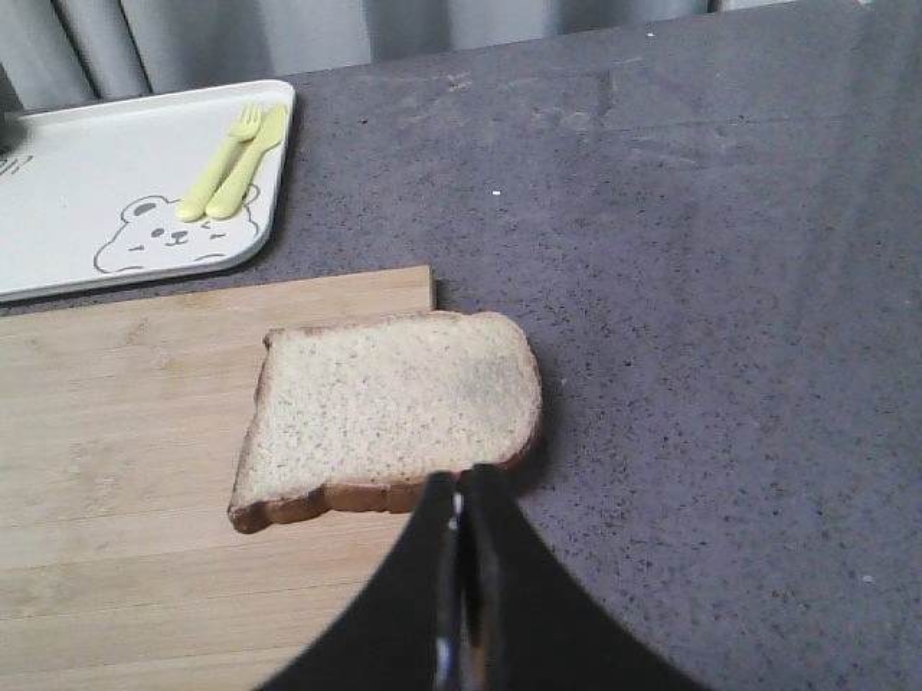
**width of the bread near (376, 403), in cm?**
14

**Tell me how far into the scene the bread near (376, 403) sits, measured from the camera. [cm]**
33

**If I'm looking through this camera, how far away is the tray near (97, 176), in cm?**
58

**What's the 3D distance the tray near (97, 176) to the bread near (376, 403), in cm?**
39

